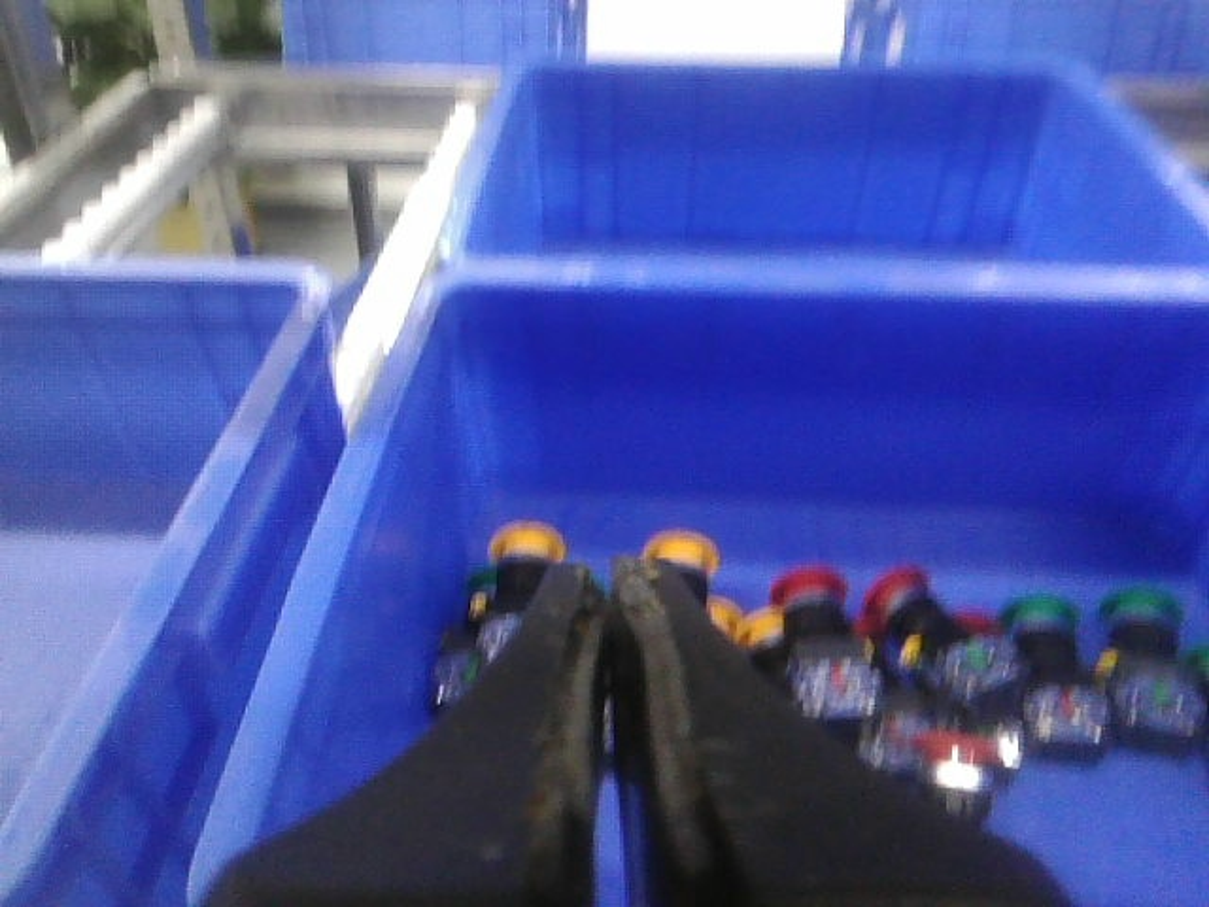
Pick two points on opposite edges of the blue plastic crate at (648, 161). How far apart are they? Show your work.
Actual size ≈ 14.9 cm
Edges: (827, 252), (829, 71)
Size in the image = √((829 - 827)² + (252 - 71)²) = 181 px
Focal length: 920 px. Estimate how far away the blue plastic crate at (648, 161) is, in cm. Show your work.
Distance = focal length × actual size / size in the image = 920 × 14.9 / 181 = 75.7 cm
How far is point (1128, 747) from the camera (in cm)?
43.6
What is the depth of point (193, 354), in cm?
50.5
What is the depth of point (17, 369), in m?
0.516
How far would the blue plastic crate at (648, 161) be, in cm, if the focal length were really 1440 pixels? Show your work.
Distance = focal length × actual size / size in the image = 1440 × 14.9 / 181 = 118.5 cm
